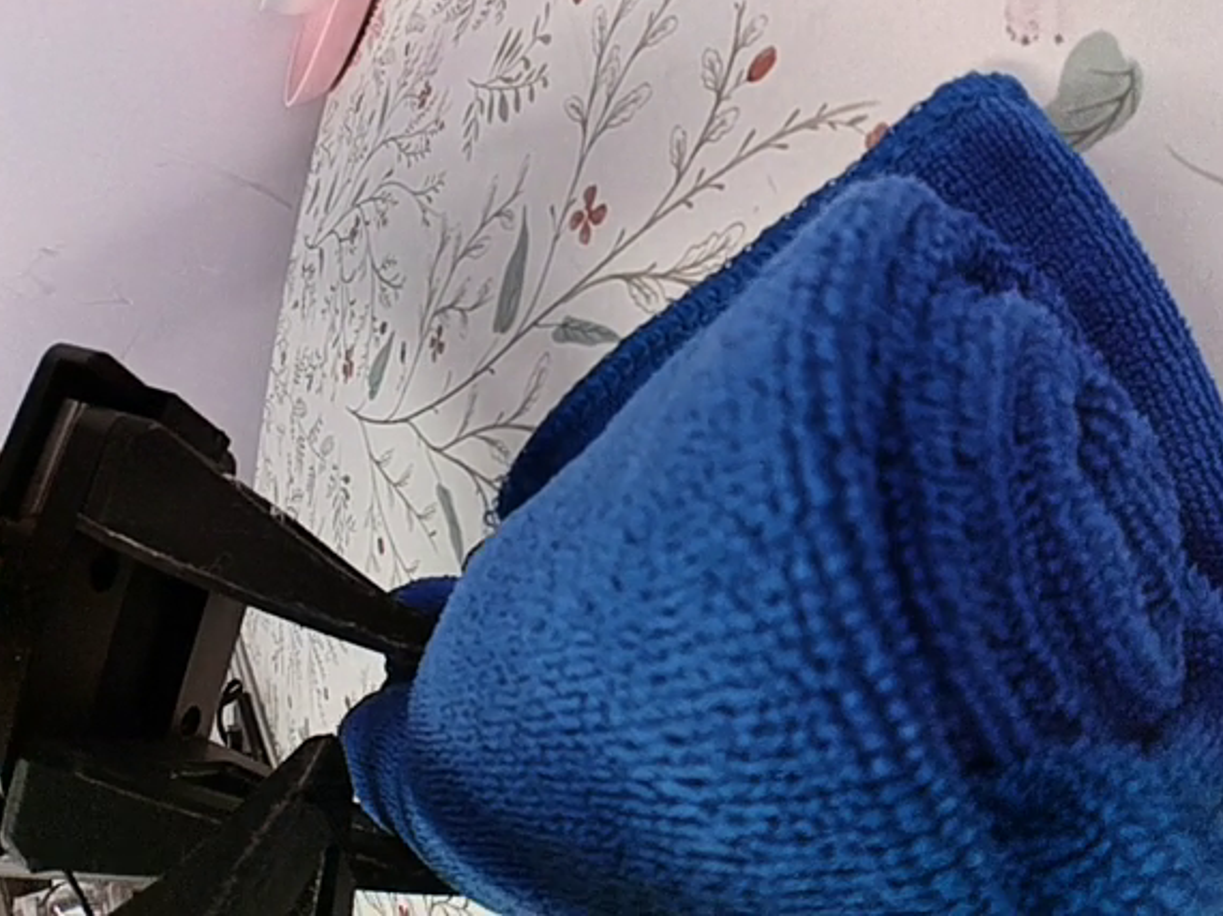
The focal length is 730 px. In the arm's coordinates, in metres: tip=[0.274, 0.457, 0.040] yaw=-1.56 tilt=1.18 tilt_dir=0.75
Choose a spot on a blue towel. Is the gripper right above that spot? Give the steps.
Blue towel: at (842, 616)
Going straight down, the gripper lands at: (566, 770)
Gap right in the picture ≈ 0.059 m
Gap up in the picture ≈ 0.020 m
Picture right, in the arm's axes = (cos(yaw), sin(yaw)) = (cos(-1.56), sin(-1.56)) = (0.011, -1.000)
Picture up, in the arm's axes = (-sin(yaw), cos(yaw)) = (1.000, 0.011)
Move = gap right × picture right + gap up × picture up = 0.059 × (0.011, -1.000) + 0.020 × (1.000, 0.011) = (0.021, -0.059) m
Goal = tip + move = (0.274, 0.457) + (0.021, -0.059) = (0.295, 0.398) m
Length of the move = √(0.021² + (-0.059)²) = 0.063 m
Lined up (within 0.02 m)? 0.063 ≥ 0.02, so no
